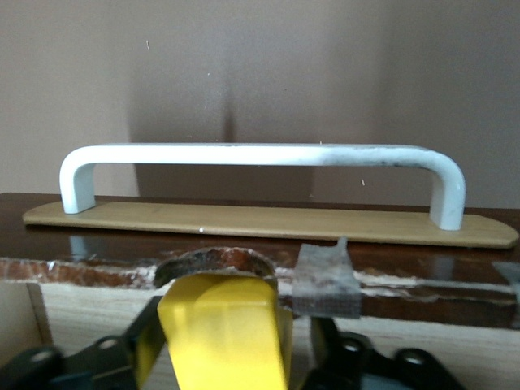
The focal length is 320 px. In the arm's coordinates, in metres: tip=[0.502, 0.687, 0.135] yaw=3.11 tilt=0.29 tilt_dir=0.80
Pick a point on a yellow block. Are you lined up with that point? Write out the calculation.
Yellow block: at (223, 333)
Going straight down, the gripper lands at: (241, 310)
Offset right in the picture ≈ 0.001 m
Offset up in the picture ≈ 0.016 m (measured in the arm's xy plane; from this camera angle, the point appears below the landing spot)
Picture right, in the arm's axes = (cos(yaw), sin(yaw)) = (cos(3.11), sin(3.11)) = (-1.000, 0.032)
Picture up, in the arm's axes = (-sin(yaw), cos(yaw)) = (-0.032, -1.000)
Move = offset right × picture right + offset up × picture up = 0.001 × (-1.000, 0.032) + 0.016 × (-0.032, -1.000) = (-0.002, -0.016) m
Target = tip + move = (0.502, 0.687) + (-0.002, -0.016) = (0.500, 0.671) m
Length of the move = √((-0.002)² + (-0.016)²) = 0.016 m
Lined up (within 0.02 m)? 0.016 < 0.02, so yes
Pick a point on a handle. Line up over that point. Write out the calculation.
Handle: at (260, 155)
Going straight down, the gripper lands at: (241, 310)
Offset right in the picture ≈ 0.013 m
Offset up in the picture ≈ 0.085 m
Picture right, in the arm's axes = (cos(yaw), sin(yaw)) = (cos(3.11), sin(3.11)) = (-1.000, 0.032)
Picture up, in the arm's axes = (-sin(yaw), cos(yaw)) = (-0.032, -1.000)
Move = offset right × picture right + offset up × picture up = 0.013 × (-1.000, 0.032) + 0.085 × (-0.032, -1.000) = (-0.016, -0.085) m
Target = tip + move = (0.502, 0.687) + (-0.016, -0.085) = (0.486, 0.602) m
Length of the move = √((-0.016)² + (-0.085)²) = 0.086 m
Lined up before moving (within 0.02 m)? 0.086 ≥ 0.02, so no
